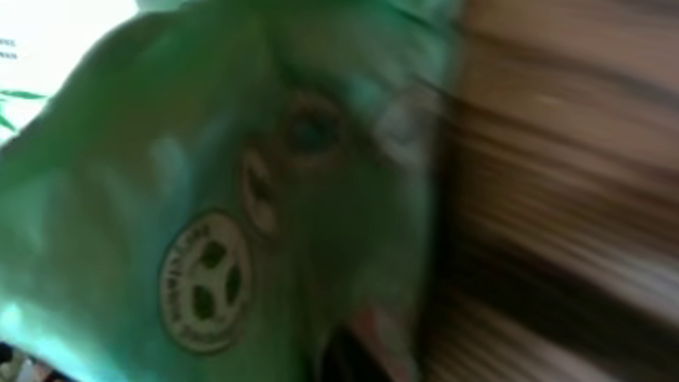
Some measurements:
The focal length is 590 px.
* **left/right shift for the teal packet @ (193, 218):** left by 9 millimeters
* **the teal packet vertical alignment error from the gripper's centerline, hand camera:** up by 33 millimeters
